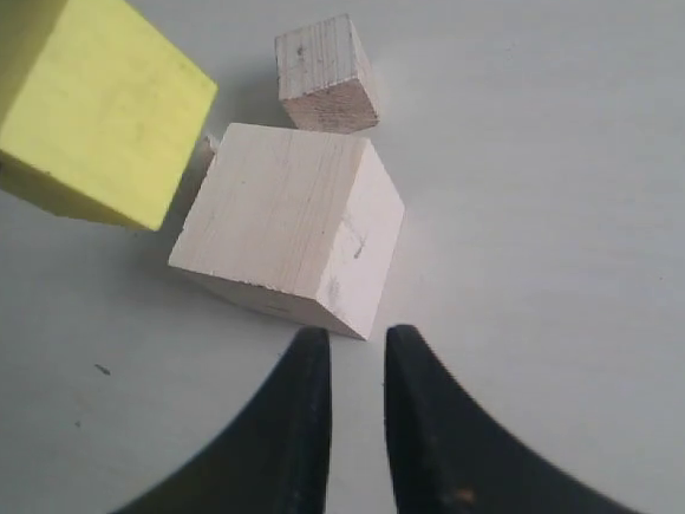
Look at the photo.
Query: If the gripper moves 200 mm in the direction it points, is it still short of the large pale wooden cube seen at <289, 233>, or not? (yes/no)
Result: No.
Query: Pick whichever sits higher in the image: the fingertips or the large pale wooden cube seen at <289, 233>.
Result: The large pale wooden cube seen at <289, 233>.
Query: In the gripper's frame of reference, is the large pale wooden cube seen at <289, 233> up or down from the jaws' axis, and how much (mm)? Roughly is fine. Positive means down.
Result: 29
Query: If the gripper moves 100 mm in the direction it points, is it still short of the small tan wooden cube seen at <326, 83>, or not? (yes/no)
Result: Yes.
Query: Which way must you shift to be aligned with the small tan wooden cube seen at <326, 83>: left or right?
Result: left
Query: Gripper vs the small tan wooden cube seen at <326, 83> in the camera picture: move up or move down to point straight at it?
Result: up
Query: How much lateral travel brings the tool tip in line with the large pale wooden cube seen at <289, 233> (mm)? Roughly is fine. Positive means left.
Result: 27
